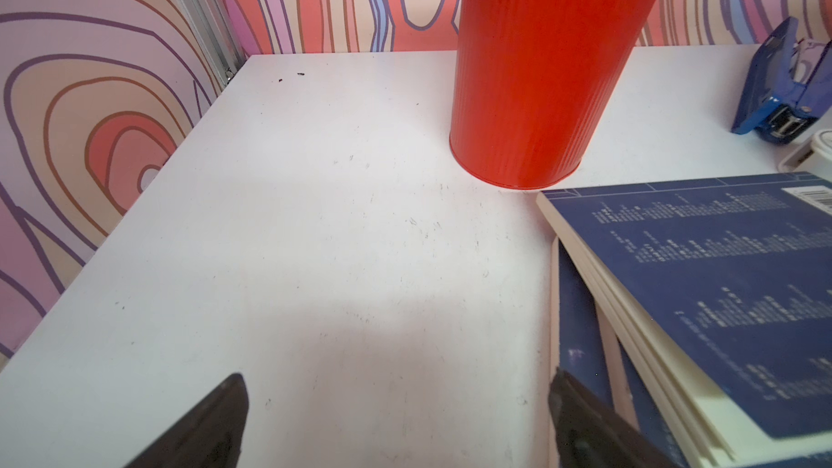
Operator: whats the distance to the book at <702, 260> from the gripper fingers
Give it in inches. Round it.
Robot: approximately 6 in
